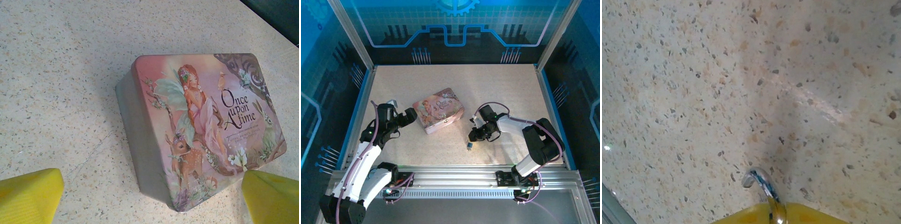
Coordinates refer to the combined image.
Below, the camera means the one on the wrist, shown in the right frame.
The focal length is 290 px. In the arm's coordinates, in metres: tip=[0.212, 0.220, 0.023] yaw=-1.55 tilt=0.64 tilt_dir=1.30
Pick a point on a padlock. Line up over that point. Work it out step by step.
Padlock: pixel (761, 185)
Going straight down, the gripper lands at: (803, 194)
Gap right in the picture ≈ -0.016 m
Gap up in the picture ≈ 0.001 m
Picture right, in the arm's axes = (cos(yaw), sin(yaw)) = (cos(-1.55), sin(-1.55)) = (0.021, -1.000)
Picture up, in the arm's axes = (-sin(yaw), cos(yaw)) = (1.000, 0.021)
Move = gap right · picture right + gap up · picture up = -0.016 · (0.021, -1.000) + 0.001 · (1.000, 0.021) = (0.001, 0.016) m
New position = tip + move = (0.212, 0.220) + (0.001, 0.016) = (0.213, 0.236) m
Distance to move = √(0.001² + 0.016²) = 0.016 m
Lined up before the move (within 0.02 m)? 0.016 < 0.02, so yes
